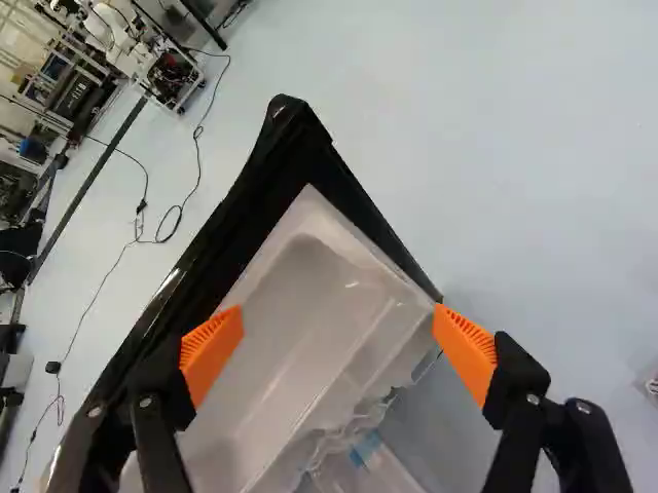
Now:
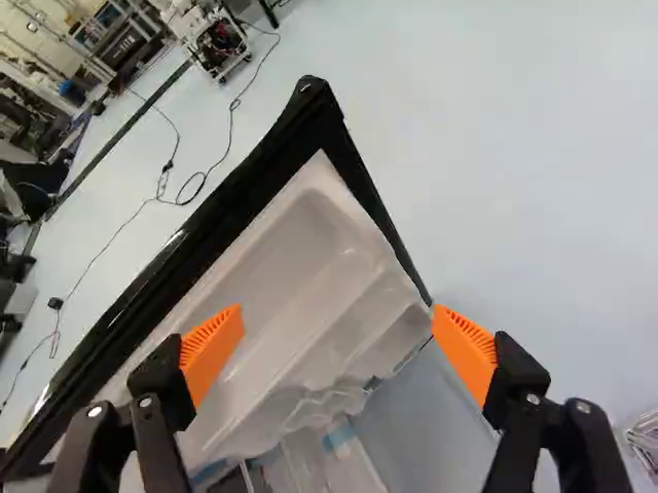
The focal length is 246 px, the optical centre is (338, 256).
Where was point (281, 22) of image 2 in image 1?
[228, 42]
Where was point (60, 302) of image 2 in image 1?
[57, 365]
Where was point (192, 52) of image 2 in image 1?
[145, 88]
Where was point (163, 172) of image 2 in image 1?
[138, 212]
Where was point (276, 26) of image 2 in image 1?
[224, 47]
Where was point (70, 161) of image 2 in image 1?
[42, 220]
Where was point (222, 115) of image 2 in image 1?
[187, 145]
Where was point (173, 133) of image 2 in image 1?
[141, 172]
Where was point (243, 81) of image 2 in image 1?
[201, 107]
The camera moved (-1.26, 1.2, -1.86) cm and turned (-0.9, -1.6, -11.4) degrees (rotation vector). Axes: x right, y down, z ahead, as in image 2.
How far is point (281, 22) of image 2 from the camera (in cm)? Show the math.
Same point in image 1: (228, 42)
Lens distortion: small
Corrected for the turn = (228, 42) rotated by (0.9, 1.6, 11.4) degrees = (279, 20)
Parallax in x = 279 - 281 = -2 px, too small to triangulate
Depth by eye ≈ 264.8 cm
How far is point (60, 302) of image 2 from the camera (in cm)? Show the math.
Same point in image 1: (57, 365)
Lens distortion: too large to triangulate
Depth by eye ≈ 222.9 cm
